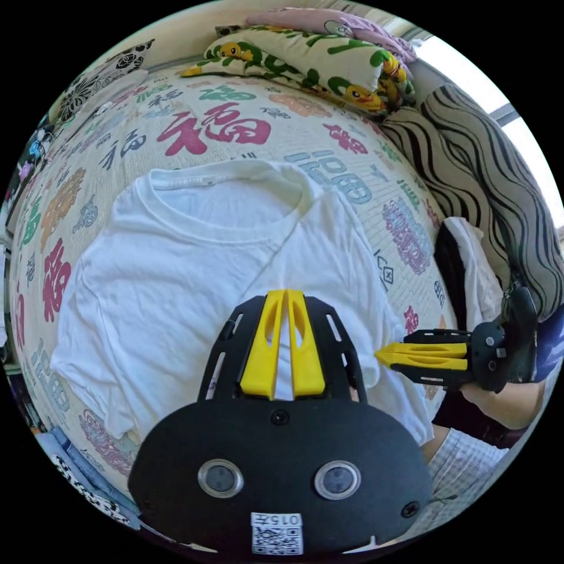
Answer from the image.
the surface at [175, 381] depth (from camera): 5.7 inches
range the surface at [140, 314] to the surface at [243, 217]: 6.7 inches
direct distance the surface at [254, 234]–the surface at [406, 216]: 13.8 inches
